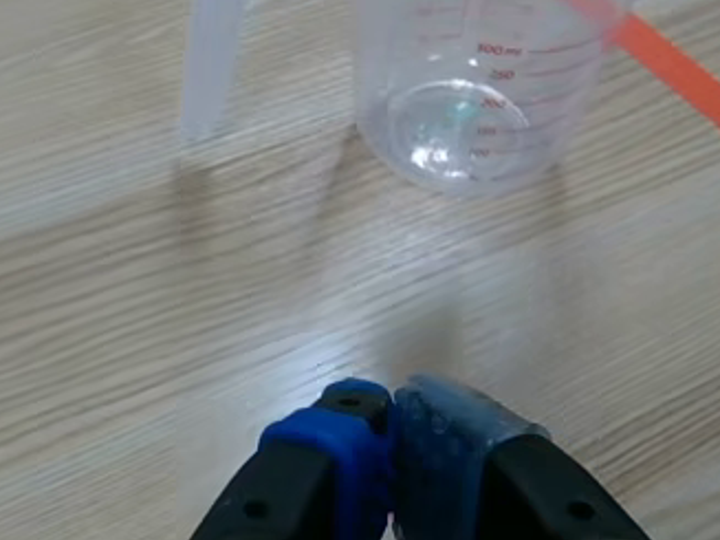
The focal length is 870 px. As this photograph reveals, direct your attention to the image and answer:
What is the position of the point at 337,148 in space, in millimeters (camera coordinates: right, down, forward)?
(-8, -41, 311)

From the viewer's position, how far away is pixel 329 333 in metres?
0.258

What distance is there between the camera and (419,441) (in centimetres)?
10.5

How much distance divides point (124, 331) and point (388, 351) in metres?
0.078

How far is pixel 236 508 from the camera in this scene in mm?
87

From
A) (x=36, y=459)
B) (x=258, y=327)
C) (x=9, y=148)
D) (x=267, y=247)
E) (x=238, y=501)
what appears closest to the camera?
(x=238, y=501)

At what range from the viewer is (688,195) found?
0.308m

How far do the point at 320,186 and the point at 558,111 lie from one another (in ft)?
0.264

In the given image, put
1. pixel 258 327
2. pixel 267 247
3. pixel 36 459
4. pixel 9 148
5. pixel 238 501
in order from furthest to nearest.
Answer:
1. pixel 9 148
2. pixel 267 247
3. pixel 258 327
4. pixel 36 459
5. pixel 238 501

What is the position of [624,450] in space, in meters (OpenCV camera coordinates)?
(0.074, 0.051, 0.240)

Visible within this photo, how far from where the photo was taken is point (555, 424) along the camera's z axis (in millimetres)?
244

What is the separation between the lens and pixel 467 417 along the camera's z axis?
98 millimetres

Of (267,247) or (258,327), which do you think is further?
(267,247)

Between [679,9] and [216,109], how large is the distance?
0.676 ft

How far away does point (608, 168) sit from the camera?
0.314 metres

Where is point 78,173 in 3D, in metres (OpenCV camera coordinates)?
(-0.095, -0.032, 0.295)

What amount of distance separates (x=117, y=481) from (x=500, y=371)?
0.113 m

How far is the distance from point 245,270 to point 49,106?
0.106m

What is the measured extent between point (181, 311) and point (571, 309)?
0.392 feet

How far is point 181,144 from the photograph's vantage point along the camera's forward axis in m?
0.308

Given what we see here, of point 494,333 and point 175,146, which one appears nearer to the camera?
point 494,333

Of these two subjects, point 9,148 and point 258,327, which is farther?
point 9,148

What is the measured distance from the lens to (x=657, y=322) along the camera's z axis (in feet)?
0.888
